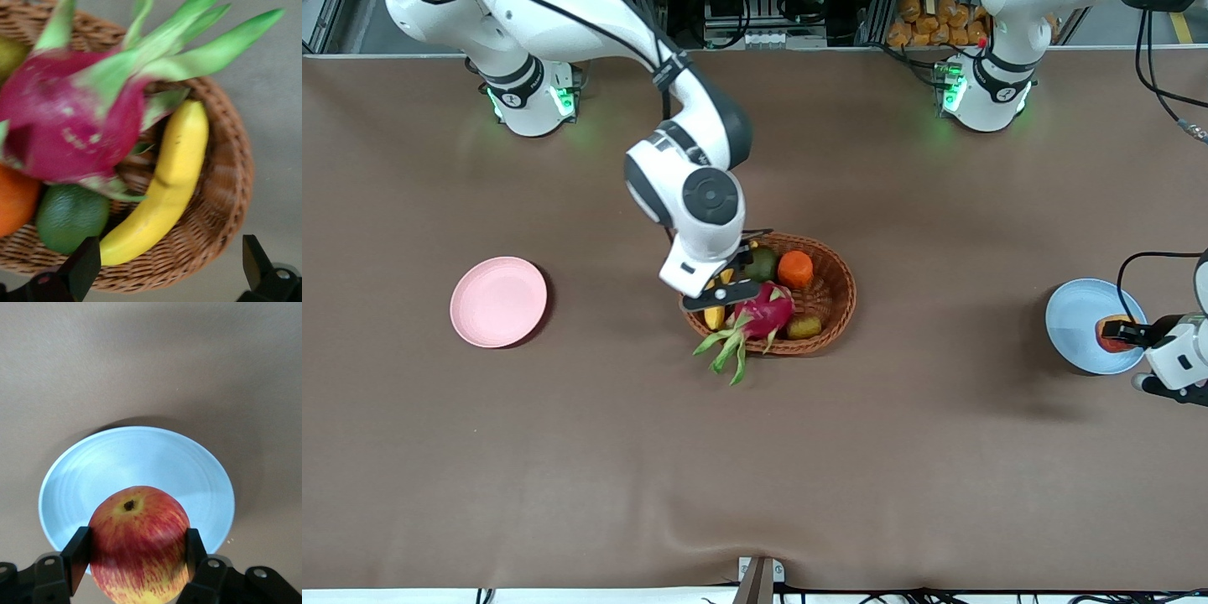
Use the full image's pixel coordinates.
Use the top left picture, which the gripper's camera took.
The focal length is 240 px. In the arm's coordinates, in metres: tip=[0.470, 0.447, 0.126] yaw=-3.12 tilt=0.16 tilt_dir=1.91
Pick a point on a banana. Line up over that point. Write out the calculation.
Banana: pixel (170, 189)
Where the gripper would land: (171, 195)
Error right in the picture: about -0.001 m
Error up in the picture: about 0.007 m
Picture right, in the arm's axes = (cos(yaw), sin(yaw)) = (cos(-3.12), sin(-3.12)) = (-1.000, -0.022)
Picture up, in the arm's axes = (-sin(yaw), cos(yaw)) = (0.022, -1.000)
Move = error right * picture right + error up * picture up = -0.001 * (-1.000, -0.022) + 0.007 * (0.022, -1.000) = (0.001, -0.007) m
Target = tip + move = (0.470, 0.447) + (0.001, -0.007) = (0.471, 0.440) m
Distance to move = sqrt(0.001^2 + (-0.007)^2) = 0.007 m
Lined up before the move (within 0.02 m)? 0.007 < 0.02, so yes
